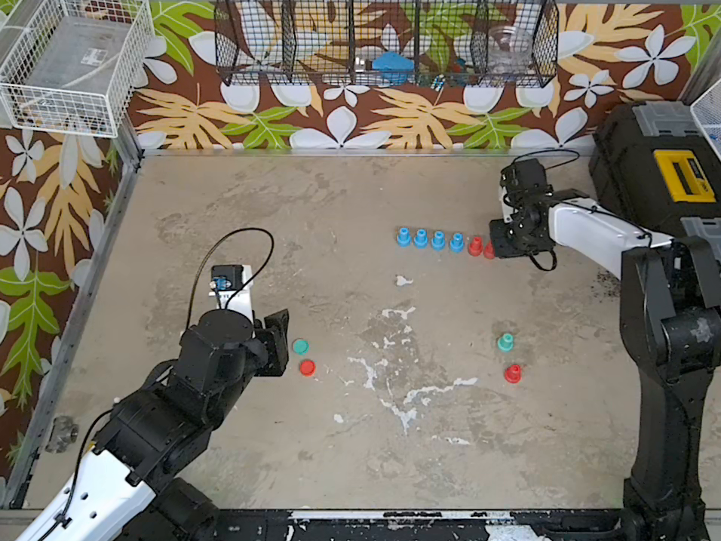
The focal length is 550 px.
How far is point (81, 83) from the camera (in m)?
0.830
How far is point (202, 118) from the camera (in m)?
1.201
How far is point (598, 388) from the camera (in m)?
0.919
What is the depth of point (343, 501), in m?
0.798
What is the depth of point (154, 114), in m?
1.193
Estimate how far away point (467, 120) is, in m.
1.201
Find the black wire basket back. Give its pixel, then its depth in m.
(302, 26), 1.002 m
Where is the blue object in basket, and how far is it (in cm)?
(392, 66), 96.4 cm
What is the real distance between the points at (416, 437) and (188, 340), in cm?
46.2
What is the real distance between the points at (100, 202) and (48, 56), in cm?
36.1
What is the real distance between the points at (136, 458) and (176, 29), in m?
0.784
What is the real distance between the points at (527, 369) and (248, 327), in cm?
54.0
